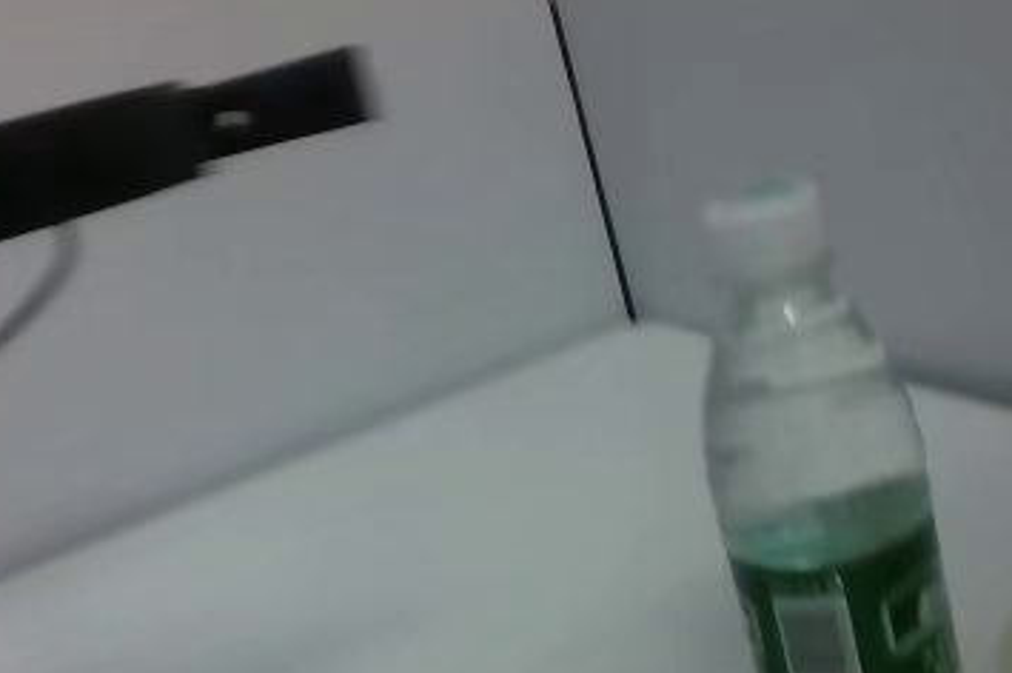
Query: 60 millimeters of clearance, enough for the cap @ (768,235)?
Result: Yes.
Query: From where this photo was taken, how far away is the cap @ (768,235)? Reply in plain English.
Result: Seen from the camera, the cap @ (768,235) lies at a depth of 44.1 centimeters.
